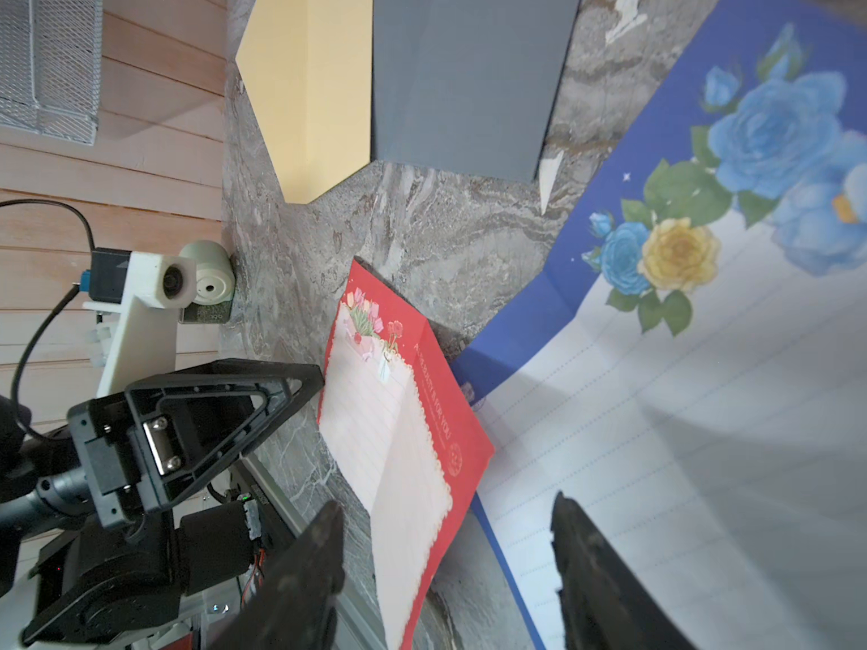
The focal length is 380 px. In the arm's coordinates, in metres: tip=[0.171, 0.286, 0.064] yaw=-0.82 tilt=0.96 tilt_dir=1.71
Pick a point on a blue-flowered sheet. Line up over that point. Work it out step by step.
Blue-flowered sheet: at (755, 323)
Going straight down, the gripper lands at: (573, 468)
Offset right in the picture ≈ 0.051 m
Offset up in the picture ≈ 0.047 m
Picture right, in the arm's axes = (cos(yaw), sin(yaw)) = (cos(-0.82), sin(-0.82)) = (0.682, -0.731)
Picture up, in the arm's axes = (-sin(yaw), cos(yaw)) = (0.731, 0.682)
Move = offset right × picture right + offset up × picture up = 0.051 × (0.682, -0.731) + 0.047 × (0.731, 0.682) = (0.069, -0.005) m
Target = tip + move = (0.171, 0.286) + (0.069, -0.005) = (0.240, 0.281) m
Distance to move = √(0.069² + (-0.005)²) = 0.069 m
Lined up to begin with (within 0.02 m)? 0.069 ≥ 0.02, so no
